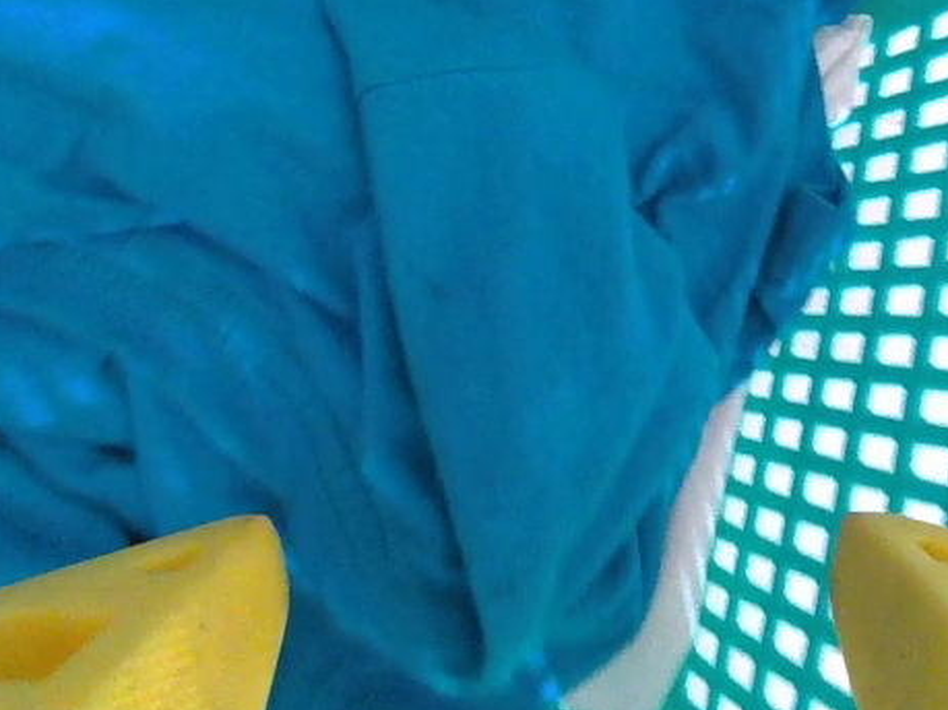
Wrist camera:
If I pad the canvas so the off-white t-shirt at <692, 554> ends up centred, which side needs no padding, left or right?
(A) right
(B) left
Answer:
B
As a diptych made by cutting this image in two, which panel omits the part of the off-white t-shirt at <692, 554>, right or left?
(A) right
(B) left
Answer:
B
A hand reaching in from which edge of the photo is less likely to knock the teal t-shirt at <298, 174>, left or right?
(A) right
(B) left
Answer:
A
